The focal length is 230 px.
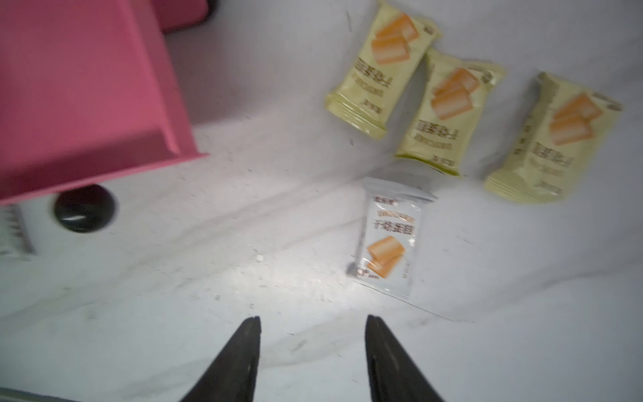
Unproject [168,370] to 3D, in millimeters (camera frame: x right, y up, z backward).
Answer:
(-155, -166, -237)

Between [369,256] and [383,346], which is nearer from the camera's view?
[383,346]

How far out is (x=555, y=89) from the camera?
14.6 centimetres

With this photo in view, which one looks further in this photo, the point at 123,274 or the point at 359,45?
the point at 123,274

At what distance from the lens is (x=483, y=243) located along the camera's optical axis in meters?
0.182

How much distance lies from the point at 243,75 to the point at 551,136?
0.227 metres

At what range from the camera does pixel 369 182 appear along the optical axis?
18.5cm

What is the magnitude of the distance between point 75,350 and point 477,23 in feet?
1.568

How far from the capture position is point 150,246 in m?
0.219

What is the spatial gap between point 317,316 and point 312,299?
0.015 metres

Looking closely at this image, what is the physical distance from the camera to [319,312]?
0.208 metres

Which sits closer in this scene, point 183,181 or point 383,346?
point 383,346

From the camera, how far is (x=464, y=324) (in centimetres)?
19.4

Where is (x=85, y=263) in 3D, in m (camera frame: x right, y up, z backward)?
(-0.236, -0.059, -0.231)

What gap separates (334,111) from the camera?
0.172m

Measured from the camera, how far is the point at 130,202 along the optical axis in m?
0.215

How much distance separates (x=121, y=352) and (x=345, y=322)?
0.243m

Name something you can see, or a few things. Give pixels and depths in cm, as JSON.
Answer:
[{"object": "white packet", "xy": [389, 240], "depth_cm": 18.9}]
